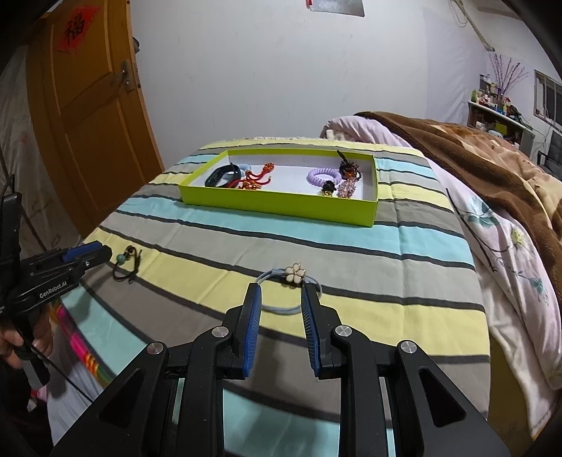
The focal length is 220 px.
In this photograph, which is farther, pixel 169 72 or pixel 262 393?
pixel 169 72

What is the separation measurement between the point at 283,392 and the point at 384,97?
173.4 centimetres

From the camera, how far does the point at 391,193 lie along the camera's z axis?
0.275 metres

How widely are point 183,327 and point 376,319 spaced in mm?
159

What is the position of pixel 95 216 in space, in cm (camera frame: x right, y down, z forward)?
(-133.3, -14.6, 113.8)

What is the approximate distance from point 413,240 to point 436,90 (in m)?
1.957

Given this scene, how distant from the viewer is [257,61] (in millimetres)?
983

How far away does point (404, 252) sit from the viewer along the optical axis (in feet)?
0.637

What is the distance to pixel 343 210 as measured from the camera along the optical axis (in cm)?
22.8

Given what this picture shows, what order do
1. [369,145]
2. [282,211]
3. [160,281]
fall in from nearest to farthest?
1. [160,281]
2. [282,211]
3. [369,145]

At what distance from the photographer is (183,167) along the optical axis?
0.458 meters

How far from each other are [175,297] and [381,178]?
331mm

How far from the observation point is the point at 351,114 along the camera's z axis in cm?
128.0

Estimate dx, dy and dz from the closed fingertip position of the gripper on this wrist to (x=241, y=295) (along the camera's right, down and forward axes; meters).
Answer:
(-0.035, 0.015, 0.054)

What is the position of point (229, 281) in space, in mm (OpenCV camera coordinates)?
(-47, 42, 197)

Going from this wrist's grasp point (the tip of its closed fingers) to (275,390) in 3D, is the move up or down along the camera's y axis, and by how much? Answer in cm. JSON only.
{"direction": "down", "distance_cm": 6.6}

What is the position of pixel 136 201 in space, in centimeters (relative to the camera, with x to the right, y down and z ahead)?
(-28.5, -6.9, 35.8)

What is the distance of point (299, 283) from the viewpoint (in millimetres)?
187

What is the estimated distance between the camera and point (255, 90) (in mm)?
1111

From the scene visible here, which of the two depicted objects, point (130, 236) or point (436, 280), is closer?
point (436, 280)

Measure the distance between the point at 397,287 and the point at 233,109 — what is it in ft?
4.492

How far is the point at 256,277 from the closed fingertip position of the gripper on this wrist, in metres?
0.071

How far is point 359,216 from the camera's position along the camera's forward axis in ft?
0.743

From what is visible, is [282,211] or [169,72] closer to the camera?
[282,211]

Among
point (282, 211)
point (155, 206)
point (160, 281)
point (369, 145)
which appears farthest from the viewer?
point (369, 145)

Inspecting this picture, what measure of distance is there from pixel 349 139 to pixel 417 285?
0.627m

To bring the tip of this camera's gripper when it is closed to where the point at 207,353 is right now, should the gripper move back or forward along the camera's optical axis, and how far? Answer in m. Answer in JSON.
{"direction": "back", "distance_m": 0.064}
